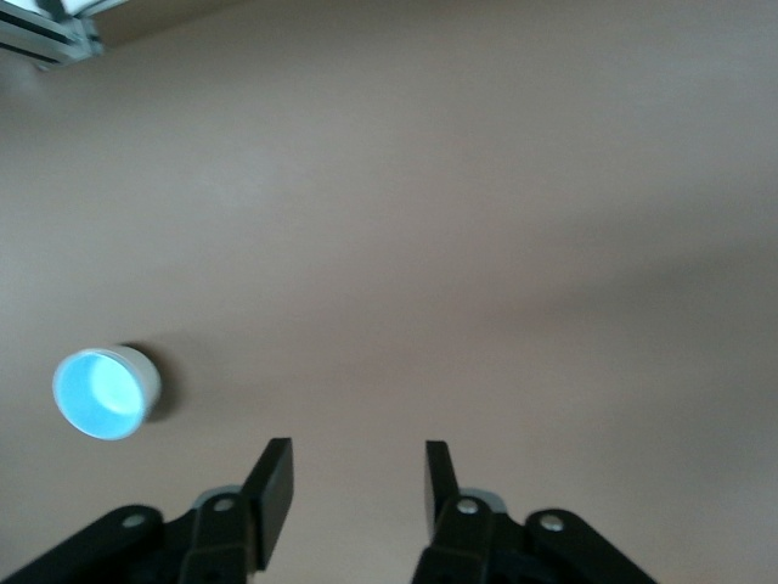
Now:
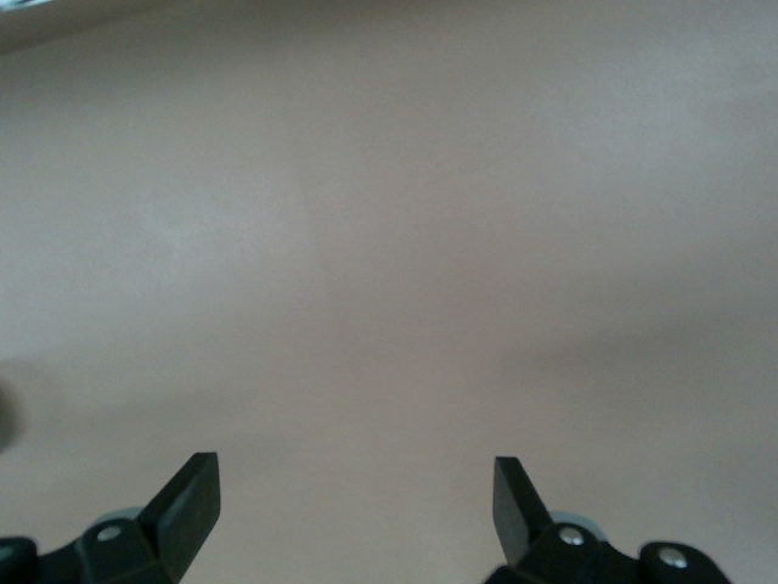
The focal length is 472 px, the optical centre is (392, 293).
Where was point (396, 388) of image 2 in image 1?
[551, 361]
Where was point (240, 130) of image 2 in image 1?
[401, 103]
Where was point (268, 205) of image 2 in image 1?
[428, 179]
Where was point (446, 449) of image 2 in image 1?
[598, 419]
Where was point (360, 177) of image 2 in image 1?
[526, 149]
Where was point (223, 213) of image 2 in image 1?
[382, 188]
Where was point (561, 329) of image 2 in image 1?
[725, 303]
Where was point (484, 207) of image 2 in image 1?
[655, 179]
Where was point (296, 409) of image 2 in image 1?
[449, 380]
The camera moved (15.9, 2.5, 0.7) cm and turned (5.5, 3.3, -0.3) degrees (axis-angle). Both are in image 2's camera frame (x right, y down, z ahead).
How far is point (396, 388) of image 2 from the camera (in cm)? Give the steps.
Match in image 1: (551, 361)
Lens distortion: small
Corrected for the turn = (551, 361) rotated by (-5.5, -3.3, 0.3) degrees = (523, 407)
Shift in x = 523 − 396 = 127 px
Pixels from centre = 523 − 392 = 131 px
Depth = (focal length × move right − pixels from centre × move ahead) ÷ shift = (472 × 15.9 − 131 × 0.7) ÷ 127 = (7504.8 − 91.7) ÷ 127 = 7413.1 ÷ 127 = 58.4 cm
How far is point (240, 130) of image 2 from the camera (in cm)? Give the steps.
Match in image 1: (401, 103)
Lens distortion: small
Corrected for the turn = (401, 103) rotated by (-5.5, -3.3, 0.3) degrees = (375, 154)
Shift in x = 375 − 240 = 135 px
Pixels from centre = 375 − 392 = -17 px
Depth = (focal length × move right − pixels from centre × move ahead) ÷ shift = (472 × 15.9 − (-17) × 0.7) ÷ 135 = (7504.8 − (-11.9)) ÷ 135 = 7516.7 ÷ 135 = 55.7 cm
